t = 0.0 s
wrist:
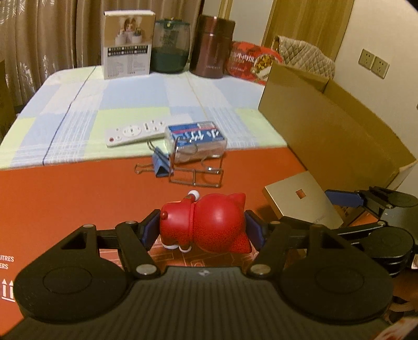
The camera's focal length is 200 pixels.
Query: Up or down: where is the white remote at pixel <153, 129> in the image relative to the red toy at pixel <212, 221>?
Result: up
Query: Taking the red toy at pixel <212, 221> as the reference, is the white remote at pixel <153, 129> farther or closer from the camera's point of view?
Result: farther
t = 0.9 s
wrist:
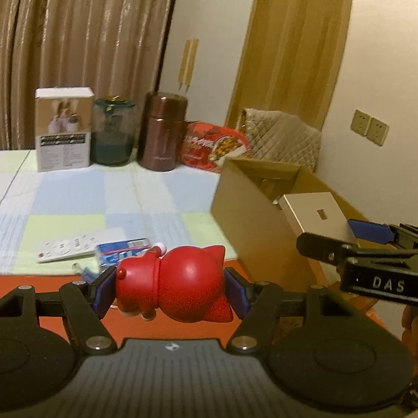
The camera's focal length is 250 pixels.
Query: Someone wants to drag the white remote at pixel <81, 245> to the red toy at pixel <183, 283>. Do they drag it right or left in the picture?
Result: right
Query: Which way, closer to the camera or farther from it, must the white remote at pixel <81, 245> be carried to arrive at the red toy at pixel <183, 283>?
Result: closer
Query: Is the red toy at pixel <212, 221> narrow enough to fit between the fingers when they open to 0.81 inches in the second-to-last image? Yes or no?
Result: no
